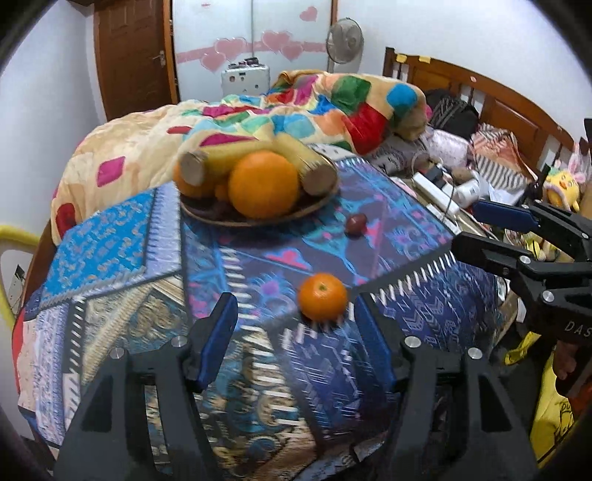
<question>Is the small orange near column 323, row 302 more than 2 centimeters wide?</question>
<answer>yep</answer>
<question>Please state how far the small orange near column 323, row 302 has to travel left/right, up/down and forward/back, in directions relative to the camera, to get to the patterned cloth near column 259, row 370.</question>
<answer>4.0 centimeters left, 4.3 centimeters down, 1.4 centimeters back</answer>
